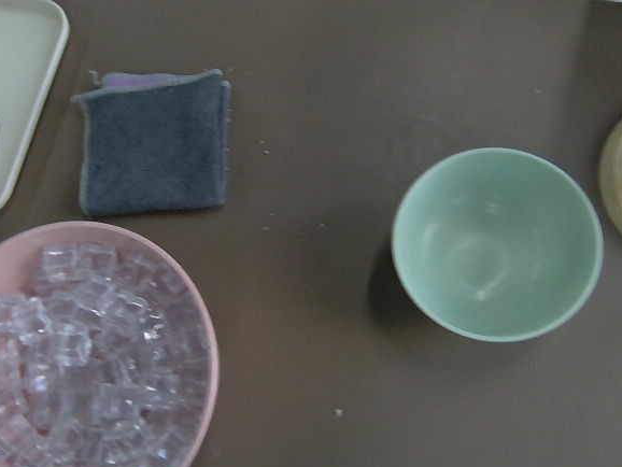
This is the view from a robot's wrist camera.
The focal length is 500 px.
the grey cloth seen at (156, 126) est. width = 126 mm
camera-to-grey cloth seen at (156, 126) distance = 431 mm
